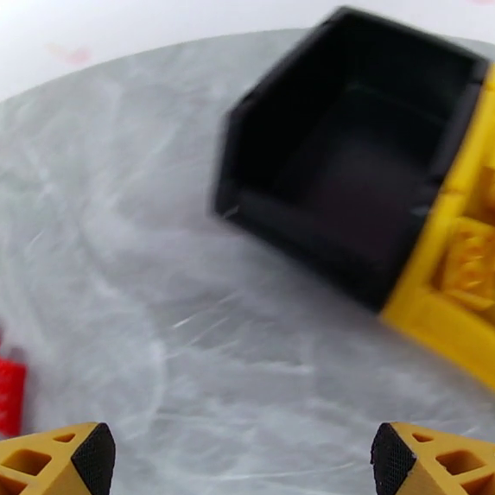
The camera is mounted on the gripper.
what's the side-to-side gap from the fingers to the yellow lego brick at 469,280
Measure in millimetres. Return JSON. Count left as positive.
Answer: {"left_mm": -129}
gripper pushed 200 millimeters where it points... still short of the yellow lego brick at 469,280? Return JSON.
Answer: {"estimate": false}
